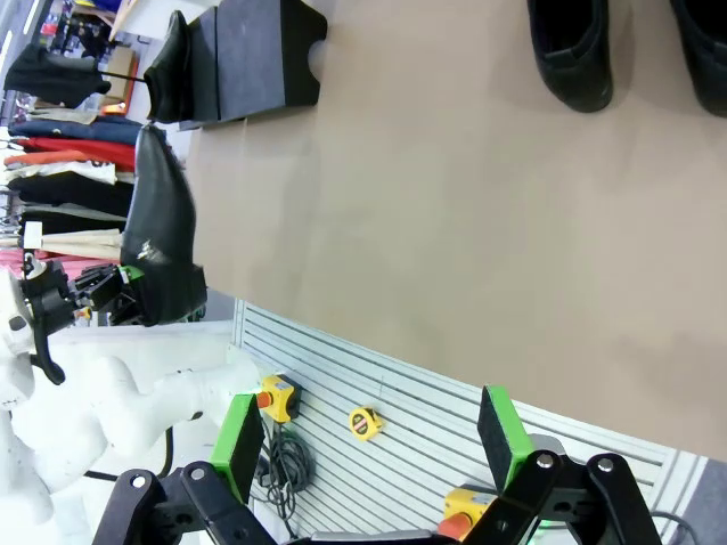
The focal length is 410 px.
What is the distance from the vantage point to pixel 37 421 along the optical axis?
1.343 metres

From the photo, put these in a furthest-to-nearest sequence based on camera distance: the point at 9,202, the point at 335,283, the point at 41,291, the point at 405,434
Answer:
the point at 9,202 → the point at 405,434 → the point at 335,283 → the point at 41,291

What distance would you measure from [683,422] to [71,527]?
2.419 m

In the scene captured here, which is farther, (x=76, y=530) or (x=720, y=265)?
(x=76, y=530)

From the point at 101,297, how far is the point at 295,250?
1.004 ft

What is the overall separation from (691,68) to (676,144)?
76 millimetres

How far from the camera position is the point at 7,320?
359 millimetres

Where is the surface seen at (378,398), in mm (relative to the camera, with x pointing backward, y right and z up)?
(-711, 27, -223)

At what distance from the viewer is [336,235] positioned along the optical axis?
1.919 ft

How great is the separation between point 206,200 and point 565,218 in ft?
2.505

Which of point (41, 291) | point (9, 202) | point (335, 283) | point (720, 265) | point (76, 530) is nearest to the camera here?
point (720, 265)

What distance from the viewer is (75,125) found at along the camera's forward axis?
1370 millimetres

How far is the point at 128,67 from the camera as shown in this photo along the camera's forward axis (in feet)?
13.473

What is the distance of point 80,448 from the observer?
627 mm

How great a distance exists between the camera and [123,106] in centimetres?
428.3

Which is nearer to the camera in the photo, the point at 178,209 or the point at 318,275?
the point at 178,209

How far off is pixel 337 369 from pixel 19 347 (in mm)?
562

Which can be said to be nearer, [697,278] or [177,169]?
[697,278]

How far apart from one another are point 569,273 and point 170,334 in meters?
1.983

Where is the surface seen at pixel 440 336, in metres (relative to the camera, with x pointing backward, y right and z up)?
(-0.467, 0.089, -0.074)

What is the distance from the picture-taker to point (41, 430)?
1355 millimetres

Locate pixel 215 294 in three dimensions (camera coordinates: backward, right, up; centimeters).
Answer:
(-296.7, -110.6, -16.4)

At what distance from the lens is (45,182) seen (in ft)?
4.371
